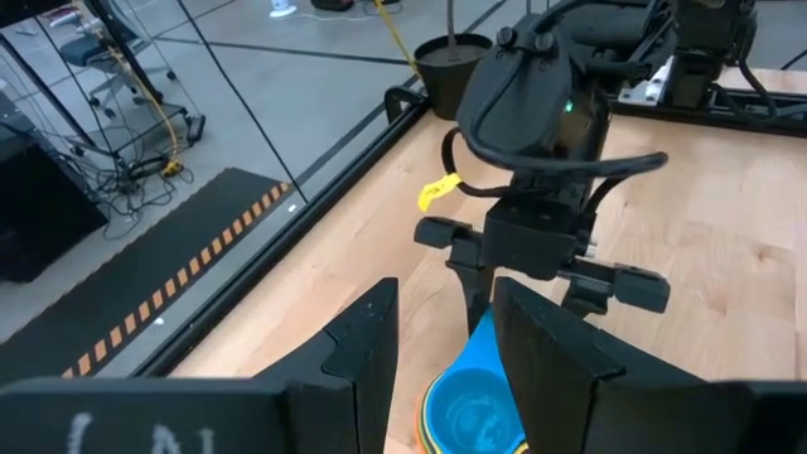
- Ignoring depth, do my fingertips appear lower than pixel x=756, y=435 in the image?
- No.
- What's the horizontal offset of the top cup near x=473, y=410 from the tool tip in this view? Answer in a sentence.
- Compared with the fingertips, the top cup near x=473, y=410 sits off to the side by 37 mm to the right.
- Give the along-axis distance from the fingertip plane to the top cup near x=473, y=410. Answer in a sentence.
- Along the gripper's pointing direction, the top cup near x=473, y=410 lies ahead of the fingertips by 133 mm.
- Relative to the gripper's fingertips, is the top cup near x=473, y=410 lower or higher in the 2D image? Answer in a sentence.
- The top cup near x=473, y=410 is lower in the 2D image.
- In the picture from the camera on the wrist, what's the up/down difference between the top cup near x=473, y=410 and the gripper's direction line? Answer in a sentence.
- To bring the jaws onto the top cup near x=473, y=410 vertically in the wrist view, the gripper should travel 165 mm down.
